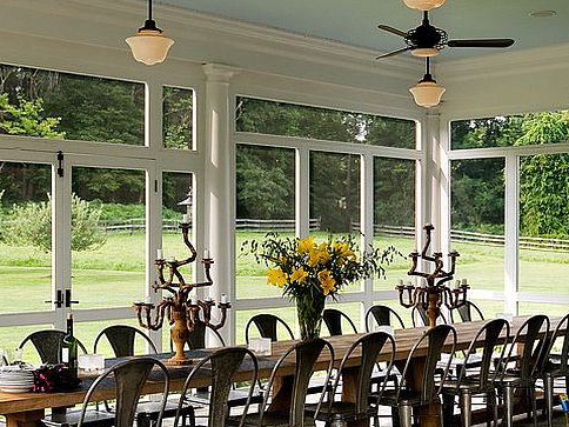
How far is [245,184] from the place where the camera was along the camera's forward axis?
8.66m

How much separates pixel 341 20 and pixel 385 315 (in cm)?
245

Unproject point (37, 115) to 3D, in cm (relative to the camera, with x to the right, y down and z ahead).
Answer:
(-178, -70, 717)

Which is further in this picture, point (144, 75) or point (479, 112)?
point (479, 112)

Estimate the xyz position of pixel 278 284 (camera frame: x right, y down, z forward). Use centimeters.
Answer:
(-4, 43, 596)

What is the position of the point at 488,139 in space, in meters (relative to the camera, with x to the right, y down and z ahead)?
(2.09, -0.75, 10.10)

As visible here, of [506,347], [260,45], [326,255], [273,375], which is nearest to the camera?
[273,375]

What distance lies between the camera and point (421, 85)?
24.7ft

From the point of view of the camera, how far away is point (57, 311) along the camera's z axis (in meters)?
7.20

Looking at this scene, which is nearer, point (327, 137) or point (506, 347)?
point (506, 347)

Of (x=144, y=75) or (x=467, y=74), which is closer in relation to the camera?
(x=144, y=75)

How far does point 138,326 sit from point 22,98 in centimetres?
193

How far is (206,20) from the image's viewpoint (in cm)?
810

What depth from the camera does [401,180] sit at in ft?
33.5

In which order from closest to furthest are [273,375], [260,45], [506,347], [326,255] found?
[273,375], [326,255], [506,347], [260,45]

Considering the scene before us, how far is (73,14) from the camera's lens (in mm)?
7288

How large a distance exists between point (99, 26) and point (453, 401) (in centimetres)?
376

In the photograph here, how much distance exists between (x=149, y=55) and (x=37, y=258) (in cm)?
200

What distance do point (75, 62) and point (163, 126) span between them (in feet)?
3.09

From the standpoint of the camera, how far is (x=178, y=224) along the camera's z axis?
26.6ft

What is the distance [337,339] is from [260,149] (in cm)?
266

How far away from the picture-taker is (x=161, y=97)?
7964 mm

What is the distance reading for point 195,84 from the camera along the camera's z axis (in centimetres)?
821
